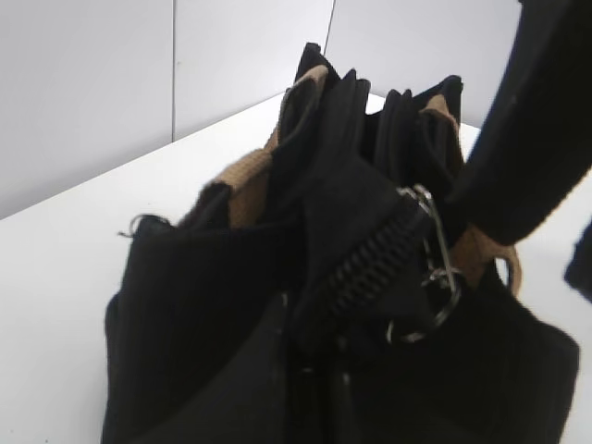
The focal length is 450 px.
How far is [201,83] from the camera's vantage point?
0.63 meters

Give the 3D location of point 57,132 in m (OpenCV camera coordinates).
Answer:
(-0.240, -0.076, 0.456)

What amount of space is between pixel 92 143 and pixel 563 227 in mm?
589

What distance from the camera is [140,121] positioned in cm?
55.4

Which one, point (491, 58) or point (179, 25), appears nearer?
point (179, 25)

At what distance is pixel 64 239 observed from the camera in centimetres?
40.9

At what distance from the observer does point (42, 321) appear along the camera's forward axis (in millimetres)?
334

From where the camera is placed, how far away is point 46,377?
0.30 m

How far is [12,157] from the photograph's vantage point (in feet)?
1.39

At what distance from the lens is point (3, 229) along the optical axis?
0.40 metres

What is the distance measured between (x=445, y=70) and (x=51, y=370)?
79.6cm

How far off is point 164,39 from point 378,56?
52.1 centimetres

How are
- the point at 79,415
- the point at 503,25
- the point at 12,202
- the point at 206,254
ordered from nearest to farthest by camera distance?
the point at 206,254
the point at 79,415
the point at 12,202
the point at 503,25

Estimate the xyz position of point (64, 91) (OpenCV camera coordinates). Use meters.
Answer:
(-0.227, -0.115, 0.444)

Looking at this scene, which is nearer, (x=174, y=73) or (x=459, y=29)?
(x=174, y=73)

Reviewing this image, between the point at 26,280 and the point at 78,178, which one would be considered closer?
the point at 26,280

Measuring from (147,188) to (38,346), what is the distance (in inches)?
8.45

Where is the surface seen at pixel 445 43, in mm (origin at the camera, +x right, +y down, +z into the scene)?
(269, -305, 839)

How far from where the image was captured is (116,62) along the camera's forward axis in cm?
48.6

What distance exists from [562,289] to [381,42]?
0.60 meters

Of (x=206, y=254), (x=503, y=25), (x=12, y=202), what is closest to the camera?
(x=206, y=254)

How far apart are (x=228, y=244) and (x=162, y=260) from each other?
21 millimetres

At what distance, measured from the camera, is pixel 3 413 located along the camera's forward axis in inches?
10.89
